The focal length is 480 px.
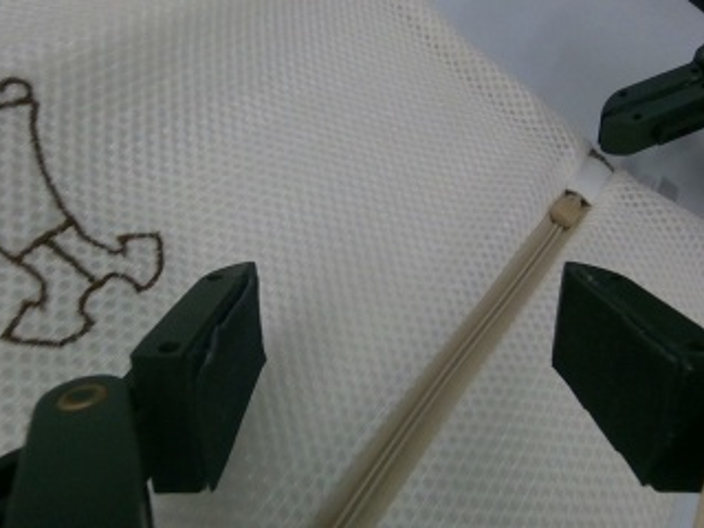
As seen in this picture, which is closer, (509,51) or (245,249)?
(245,249)

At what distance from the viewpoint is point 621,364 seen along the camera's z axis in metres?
0.078

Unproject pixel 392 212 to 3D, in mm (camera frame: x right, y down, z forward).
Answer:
(16, -20, 188)

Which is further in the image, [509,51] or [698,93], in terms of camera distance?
[509,51]

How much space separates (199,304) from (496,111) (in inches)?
7.23

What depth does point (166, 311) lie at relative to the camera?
0.142 m

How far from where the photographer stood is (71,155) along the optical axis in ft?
0.494

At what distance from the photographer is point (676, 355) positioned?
0.066m

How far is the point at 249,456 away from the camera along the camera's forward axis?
0.426ft

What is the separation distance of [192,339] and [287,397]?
0.249 feet

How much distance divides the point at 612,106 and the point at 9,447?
0.788 feet

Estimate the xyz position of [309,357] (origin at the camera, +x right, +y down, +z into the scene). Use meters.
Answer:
(-0.013, 0.029, 0.150)

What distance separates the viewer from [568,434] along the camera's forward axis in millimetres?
161

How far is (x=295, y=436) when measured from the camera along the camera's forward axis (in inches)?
5.42

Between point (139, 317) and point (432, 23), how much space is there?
19.4 cm

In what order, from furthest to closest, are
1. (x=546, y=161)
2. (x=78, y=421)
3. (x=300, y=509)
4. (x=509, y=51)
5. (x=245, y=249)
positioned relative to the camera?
(x=509, y=51)
(x=546, y=161)
(x=245, y=249)
(x=300, y=509)
(x=78, y=421)

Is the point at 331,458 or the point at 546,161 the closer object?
the point at 331,458

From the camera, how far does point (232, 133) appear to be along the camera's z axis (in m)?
0.177

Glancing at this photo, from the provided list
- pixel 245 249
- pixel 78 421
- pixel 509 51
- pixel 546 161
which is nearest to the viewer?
pixel 78 421

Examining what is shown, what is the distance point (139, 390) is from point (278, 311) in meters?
0.086

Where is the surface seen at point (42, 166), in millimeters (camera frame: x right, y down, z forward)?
(-93, -30, 146)

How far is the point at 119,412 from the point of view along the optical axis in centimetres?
6.3

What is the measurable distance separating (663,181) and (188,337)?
270 mm
